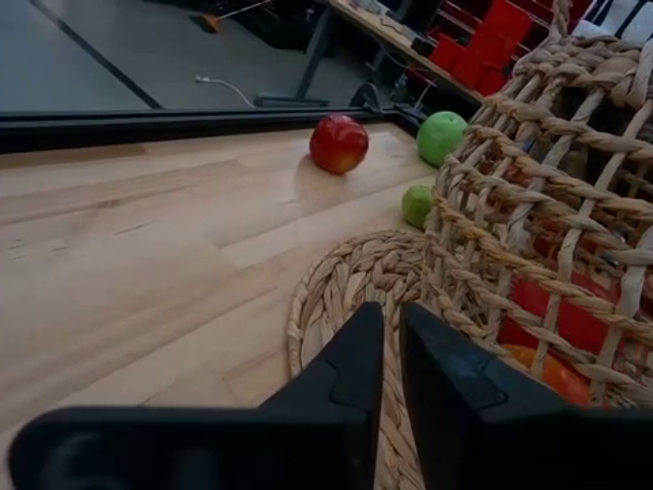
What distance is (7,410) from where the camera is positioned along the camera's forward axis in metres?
0.19

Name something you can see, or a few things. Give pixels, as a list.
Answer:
- basket [391, 357]

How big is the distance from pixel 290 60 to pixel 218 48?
730 millimetres

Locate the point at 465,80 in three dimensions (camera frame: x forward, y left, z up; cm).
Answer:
(218.2, -70.5, 82.8)

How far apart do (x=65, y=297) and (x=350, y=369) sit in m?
0.22

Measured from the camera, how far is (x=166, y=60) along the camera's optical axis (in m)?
3.06

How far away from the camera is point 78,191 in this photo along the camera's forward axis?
0.30m

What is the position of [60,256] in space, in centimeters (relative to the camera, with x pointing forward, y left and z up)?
(25.8, 15.0, -0.7)

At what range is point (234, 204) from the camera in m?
0.37

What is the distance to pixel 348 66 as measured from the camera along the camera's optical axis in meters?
4.12

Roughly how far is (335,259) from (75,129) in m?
0.22

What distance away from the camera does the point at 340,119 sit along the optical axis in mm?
492

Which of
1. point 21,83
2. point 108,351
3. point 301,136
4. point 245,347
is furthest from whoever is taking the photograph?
point 21,83

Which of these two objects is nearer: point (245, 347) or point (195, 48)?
point (245, 347)

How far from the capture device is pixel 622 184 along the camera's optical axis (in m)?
0.15

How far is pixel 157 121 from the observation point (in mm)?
395

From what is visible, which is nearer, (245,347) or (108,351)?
(108,351)

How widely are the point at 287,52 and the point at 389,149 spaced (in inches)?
161.07
